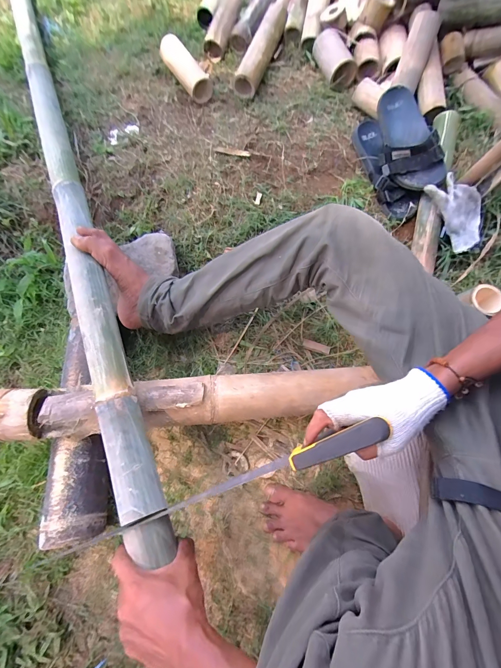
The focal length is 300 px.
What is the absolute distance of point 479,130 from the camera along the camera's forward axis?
0.77 metres

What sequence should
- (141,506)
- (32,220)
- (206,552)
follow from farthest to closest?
(32,220)
(206,552)
(141,506)

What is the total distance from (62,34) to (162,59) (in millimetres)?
441

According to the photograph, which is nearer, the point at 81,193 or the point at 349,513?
the point at 349,513

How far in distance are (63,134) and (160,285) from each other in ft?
1.81

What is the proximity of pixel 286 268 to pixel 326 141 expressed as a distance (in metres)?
0.53

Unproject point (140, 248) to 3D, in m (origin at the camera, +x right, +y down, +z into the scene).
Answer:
(-0.264, -0.206, 0.729)

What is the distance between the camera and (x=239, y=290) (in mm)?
554

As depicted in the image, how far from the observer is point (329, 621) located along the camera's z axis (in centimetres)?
22.2

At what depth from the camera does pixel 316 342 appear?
2.373ft

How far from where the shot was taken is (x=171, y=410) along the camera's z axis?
21.14 inches

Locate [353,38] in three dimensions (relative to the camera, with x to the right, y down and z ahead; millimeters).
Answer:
(298, -856, 877)

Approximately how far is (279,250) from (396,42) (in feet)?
2.77

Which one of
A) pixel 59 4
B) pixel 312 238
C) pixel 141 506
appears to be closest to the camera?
pixel 141 506

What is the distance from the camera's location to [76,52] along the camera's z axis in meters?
1.01

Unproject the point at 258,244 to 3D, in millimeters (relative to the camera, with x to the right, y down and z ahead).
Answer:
(15, -161, 542)

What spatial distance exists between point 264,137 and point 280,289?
0.56m

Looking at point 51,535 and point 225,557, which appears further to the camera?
point 225,557

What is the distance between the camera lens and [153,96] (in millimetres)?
917

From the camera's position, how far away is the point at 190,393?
53.9 centimetres

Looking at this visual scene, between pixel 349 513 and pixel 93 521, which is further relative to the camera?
pixel 93 521

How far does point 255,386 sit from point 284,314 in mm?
256

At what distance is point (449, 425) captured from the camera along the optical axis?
37.6 cm
